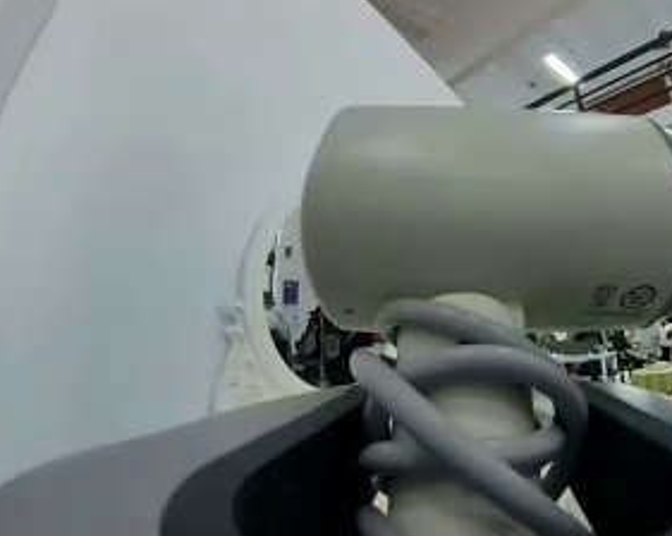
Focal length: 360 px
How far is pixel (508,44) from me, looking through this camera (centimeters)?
Roughly 398 centimetres
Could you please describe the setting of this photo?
It looks like a large indoor workspace with a pale ceiling and a bright overhead light.
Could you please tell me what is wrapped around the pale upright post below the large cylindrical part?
A thick grey cord
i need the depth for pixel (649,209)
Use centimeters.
Roughly 8 centimetres
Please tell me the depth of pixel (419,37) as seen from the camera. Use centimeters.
Roughly 514 centimetres
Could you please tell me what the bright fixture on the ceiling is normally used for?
It is normally used to light up the room.
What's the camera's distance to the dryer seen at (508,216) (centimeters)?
Roughly 9 centimetres
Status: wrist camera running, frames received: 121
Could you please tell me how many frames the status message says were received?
121 frames
